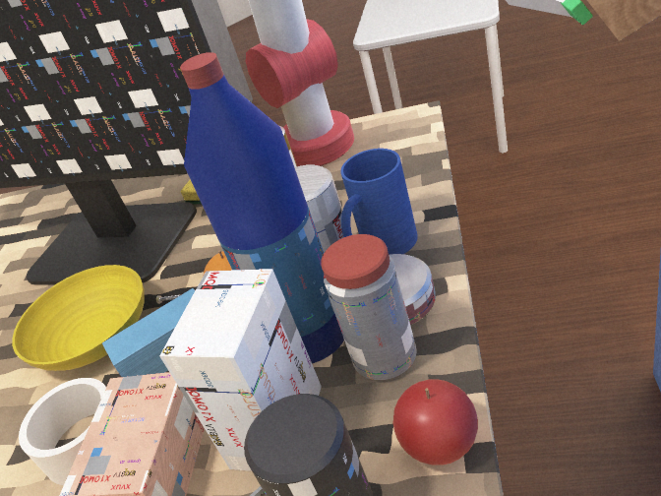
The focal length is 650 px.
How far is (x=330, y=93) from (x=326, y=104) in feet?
6.498

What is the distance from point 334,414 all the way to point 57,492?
32.3 centimetres

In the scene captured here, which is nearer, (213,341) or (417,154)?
(213,341)

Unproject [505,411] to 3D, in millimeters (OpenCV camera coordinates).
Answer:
(375, 352, 1411)

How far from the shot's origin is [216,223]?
0.562 m

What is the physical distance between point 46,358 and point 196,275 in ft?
0.655

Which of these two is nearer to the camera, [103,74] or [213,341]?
[213,341]

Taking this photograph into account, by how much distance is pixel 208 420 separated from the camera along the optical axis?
536 millimetres

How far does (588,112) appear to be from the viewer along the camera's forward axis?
7.286ft

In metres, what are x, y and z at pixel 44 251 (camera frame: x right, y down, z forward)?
(-0.421, 0.005, 0.951)

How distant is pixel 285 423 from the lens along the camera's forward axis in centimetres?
46.8

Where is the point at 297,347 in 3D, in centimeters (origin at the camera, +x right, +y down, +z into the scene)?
(-2.9, 8.9, 57.9)

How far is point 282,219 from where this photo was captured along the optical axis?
558 mm

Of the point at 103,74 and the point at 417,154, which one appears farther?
the point at 417,154

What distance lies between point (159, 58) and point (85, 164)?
0.704 ft

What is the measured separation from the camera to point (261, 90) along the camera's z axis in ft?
3.033

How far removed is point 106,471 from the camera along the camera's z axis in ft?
1.743

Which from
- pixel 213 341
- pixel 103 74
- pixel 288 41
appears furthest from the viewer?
pixel 288 41

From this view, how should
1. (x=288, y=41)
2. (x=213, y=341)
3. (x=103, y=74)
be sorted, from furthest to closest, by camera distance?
(x=288, y=41)
(x=103, y=74)
(x=213, y=341)

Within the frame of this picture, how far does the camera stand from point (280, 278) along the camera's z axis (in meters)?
0.587

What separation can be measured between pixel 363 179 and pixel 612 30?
345mm

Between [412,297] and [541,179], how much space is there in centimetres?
149.4

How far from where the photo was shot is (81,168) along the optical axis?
0.841 meters
